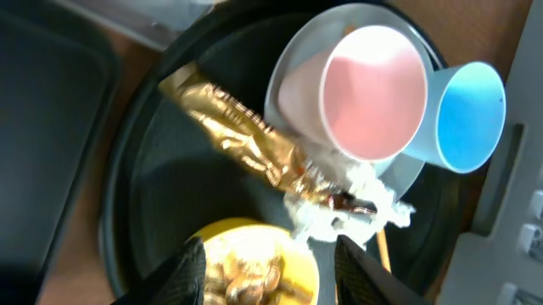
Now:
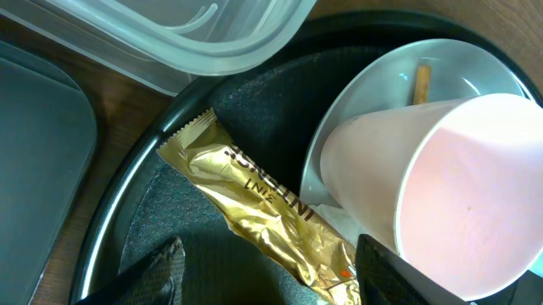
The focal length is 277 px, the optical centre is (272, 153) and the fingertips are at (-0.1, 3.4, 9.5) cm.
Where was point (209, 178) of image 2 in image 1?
[197, 108]
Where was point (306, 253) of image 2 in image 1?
[272, 161]
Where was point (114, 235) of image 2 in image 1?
[126, 162]
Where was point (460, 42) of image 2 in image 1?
[372, 6]
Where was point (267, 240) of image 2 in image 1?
[243, 155]
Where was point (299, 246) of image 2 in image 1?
[266, 157]
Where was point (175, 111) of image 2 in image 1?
[166, 60]
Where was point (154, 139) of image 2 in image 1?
[153, 82]
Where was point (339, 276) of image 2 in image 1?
[296, 172]
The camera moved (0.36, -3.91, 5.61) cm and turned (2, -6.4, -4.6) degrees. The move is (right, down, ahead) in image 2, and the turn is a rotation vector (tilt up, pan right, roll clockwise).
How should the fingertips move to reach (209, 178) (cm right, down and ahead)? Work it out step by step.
Match in image 1: (197, 108)
Lens distortion: small
Corrected for the turn = (197, 108) rotated by (-2, 6.4, 4.6) degrees = (233, 114)
Disparity in y = 114 − 178 = -64 px
Pixels from centre = 114 − 153 = -39 px
Depth = (focal length × move down − pixels from centre × move ahead) / disparity = (277 × (-3.91) − (-39) × 5.61) / (-64) = (-1083.07 − (-218.79)) / (-64) = -864.28 / (-64) = 13.5 cm
Right of the camera = (x − centre x) × depth / focal length = (209 − 272) × 13.5 / 277 = -3.1 cm
Down from the camera = (y − centre y) × depth / focal length = (178 − 153) × 13.5 / 277 = 1.2 cm
From the fingertips = (right, down, depth) − fingertips = (-3.1, 1.2, 13.5) − (-0.1, 3.4, 9.5) = (-3.0, -2.2, 4.0) cm
Would closing now pinch that exact spot? no
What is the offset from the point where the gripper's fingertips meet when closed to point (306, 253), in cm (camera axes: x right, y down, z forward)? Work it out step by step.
Match in image 1: (272, 161)
Lens distortion: small
Corrected for the turn = (272, 161) rotated by (-2, 6.4, 4.6) degrees = (302, 172)
Disparity in y = 172 − 253 = -81 px
Pixels from centre = 172 − 153 = 19 px
Depth = (focal length × move down − pixels from centre × move ahead) / disparity = (277 × (-3.91) − 19 × 5.61) / (-81) = (-1083.07 − 106.59) / (-81) = -1189.66 / (-81) = 14.7 cm
Right of the camera = (x − centre x) × depth / focal length = (306 − 272) × 14.7 / 277 = 1.8 cm
Down from the camera = (y − centre y) × depth / focal length = (253 − 153) × 14.7 / 277 = 5.3 cm
From the fingertips = (right, down, depth) − fingertips = (1.8, 5.3, 14.7) − (-0.1, 3.4, 9.5) = (1.9, 1.9, 5.2) cm
Would closing now pinch that exact spot? no
